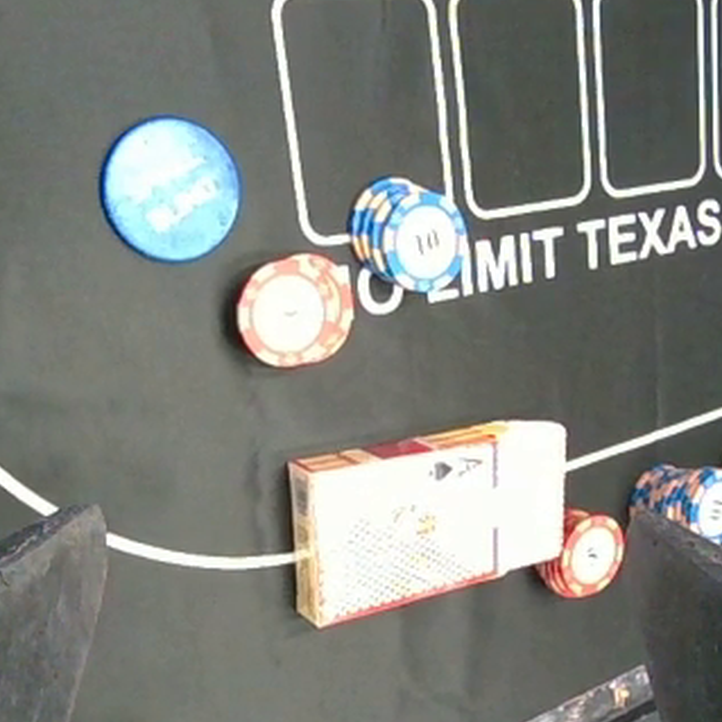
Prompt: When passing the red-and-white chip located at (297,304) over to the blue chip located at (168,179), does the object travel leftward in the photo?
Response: yes

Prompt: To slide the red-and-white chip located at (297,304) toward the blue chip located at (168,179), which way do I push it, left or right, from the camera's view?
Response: left

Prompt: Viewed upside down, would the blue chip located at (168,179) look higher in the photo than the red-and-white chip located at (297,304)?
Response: no

